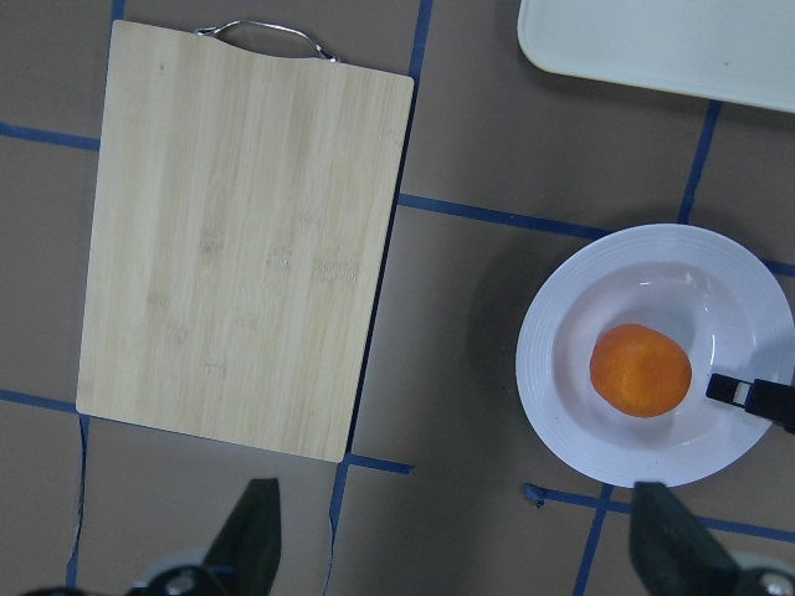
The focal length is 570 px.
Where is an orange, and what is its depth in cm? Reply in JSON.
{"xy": [641, 373], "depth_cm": 44.8}
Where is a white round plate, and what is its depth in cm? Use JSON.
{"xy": [686, 282], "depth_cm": 47.2}
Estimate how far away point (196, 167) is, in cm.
47.5
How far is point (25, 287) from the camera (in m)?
0.506
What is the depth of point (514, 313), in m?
0.501
